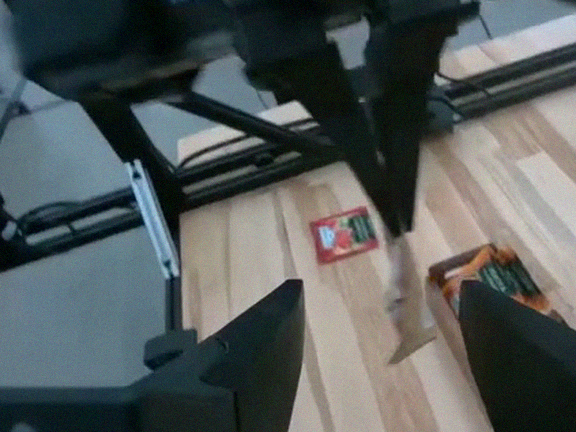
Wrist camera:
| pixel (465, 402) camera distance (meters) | 0.38 |
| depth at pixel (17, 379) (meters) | 1.64 |
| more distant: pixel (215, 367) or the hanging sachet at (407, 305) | hanging sachet at (407, 305) |
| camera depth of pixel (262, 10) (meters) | 0.13 |
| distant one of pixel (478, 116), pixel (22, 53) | pixel (478, 116) |
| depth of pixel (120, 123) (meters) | 0.54 |
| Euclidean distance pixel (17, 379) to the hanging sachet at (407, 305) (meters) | 1.86 |
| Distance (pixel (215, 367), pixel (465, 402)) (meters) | 0.39 |
